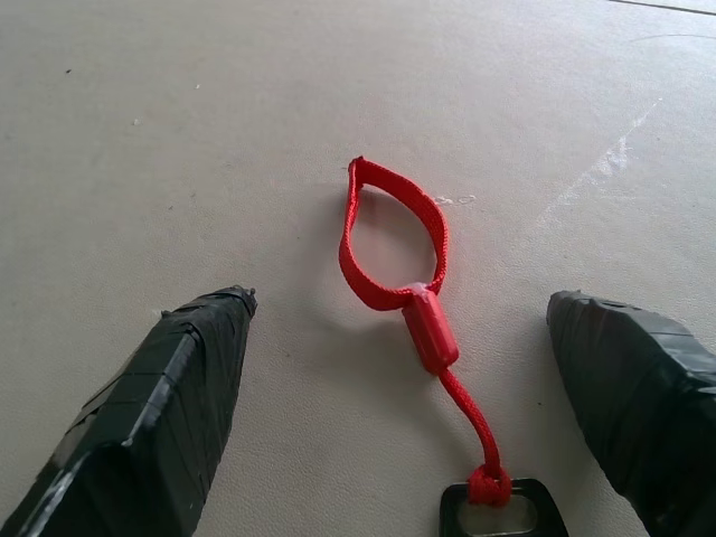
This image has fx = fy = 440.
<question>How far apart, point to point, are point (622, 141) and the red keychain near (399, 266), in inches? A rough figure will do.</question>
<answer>3</answer>
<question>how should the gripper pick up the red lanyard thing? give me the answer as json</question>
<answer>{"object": "red looped strap", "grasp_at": "the stiff red plastic piece below the loop", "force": "gentle", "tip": "close both fingers evenly and lift slowly so the cord and black end piece don't snag"}</answer>
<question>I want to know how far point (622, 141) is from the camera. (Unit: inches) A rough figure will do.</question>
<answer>6</answer>
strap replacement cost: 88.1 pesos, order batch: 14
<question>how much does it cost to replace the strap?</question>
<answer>88.1 pesos</answer>
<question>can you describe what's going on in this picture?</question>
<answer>a red strap with a loop, a plastic piece and a knotted cord lies on a pale, slightly scuffed surface, with a black piece attached at the bottom. two gripper fingers wrapped in black tape reach in from the left and right, one on each side of it.</answer>
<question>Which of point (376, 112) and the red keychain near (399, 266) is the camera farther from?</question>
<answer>point (376, 112)</answer>
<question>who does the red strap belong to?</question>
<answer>can't tell from the photo</answer>
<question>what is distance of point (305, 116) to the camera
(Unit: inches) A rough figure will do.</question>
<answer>6</answer>
